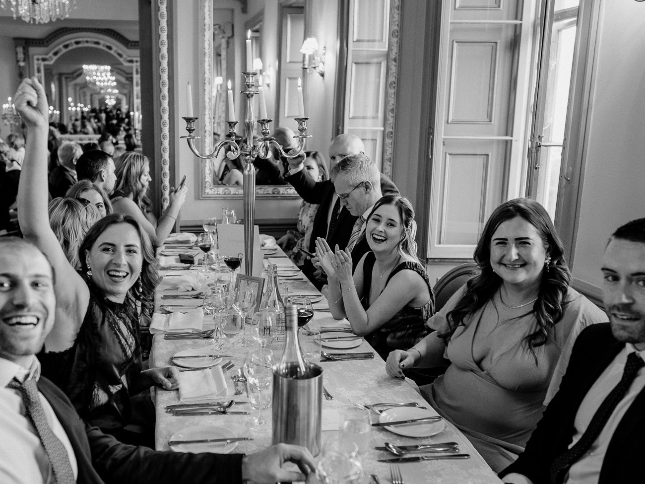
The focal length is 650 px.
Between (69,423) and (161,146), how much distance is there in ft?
12.9

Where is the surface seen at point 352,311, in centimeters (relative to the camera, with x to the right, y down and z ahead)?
(12, 28, 256)

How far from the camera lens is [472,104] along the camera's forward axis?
14.3ft

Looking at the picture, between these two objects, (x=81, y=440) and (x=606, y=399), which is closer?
(x=81, y=440)

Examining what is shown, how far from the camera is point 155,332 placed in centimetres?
235

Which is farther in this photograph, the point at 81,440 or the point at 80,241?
the point at 80,241

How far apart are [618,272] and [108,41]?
12.0 meters

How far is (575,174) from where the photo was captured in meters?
3.36

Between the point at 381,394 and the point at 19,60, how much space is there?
1253cm

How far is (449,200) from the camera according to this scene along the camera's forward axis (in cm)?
441

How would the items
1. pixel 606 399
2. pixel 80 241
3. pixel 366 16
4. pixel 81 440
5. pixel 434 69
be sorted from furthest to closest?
pixel 366 16 > pixel 434 69 > pixel 80 241 > pixel 606 399 > pixel 81 440

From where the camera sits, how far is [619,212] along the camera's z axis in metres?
3.12

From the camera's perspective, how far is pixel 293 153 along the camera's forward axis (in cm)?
474

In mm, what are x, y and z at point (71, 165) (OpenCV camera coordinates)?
(-2016, -618, 5076)

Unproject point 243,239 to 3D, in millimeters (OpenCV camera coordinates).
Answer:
(-348, -11, 2840)

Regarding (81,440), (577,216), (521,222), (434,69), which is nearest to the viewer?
(81,440)

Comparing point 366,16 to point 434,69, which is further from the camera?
point 366,16

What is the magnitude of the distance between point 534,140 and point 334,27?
2.35 m

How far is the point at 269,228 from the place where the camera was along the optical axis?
17.9 feet

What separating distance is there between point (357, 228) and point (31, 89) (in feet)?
6.60

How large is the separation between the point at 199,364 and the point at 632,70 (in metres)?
2.34

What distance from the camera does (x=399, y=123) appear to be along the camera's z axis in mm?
4977

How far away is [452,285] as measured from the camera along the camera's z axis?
2774 millimetres
